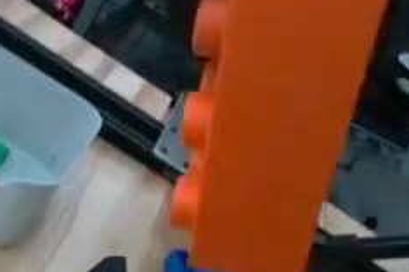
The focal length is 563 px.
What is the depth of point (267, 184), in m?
0.093
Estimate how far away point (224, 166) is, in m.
0.092
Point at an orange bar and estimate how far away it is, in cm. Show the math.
Pixel: (295, 61)
Endpoints: (197, 41), (361, 83)
Size in the image = sqrt((361 - 197)^2 + (83 - 41)^2) = 169 px
Real size: about 2.6 cm
Depth = focal length * real size / size in the image = 563 * 2.6 / 169 = 8.7 cm
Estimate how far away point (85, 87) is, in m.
0.663
